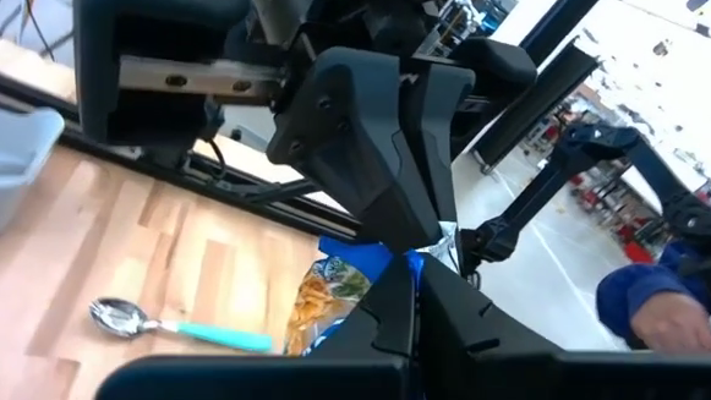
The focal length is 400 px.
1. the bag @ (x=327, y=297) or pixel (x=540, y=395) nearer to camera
pixel (x=540, y=395)
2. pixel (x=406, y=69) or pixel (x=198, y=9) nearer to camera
pixel (x=198, y=9)
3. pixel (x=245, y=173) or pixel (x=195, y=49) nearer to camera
pixel (x=195, y=49)
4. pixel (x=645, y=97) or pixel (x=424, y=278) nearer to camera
pixel (x=424, y=278)
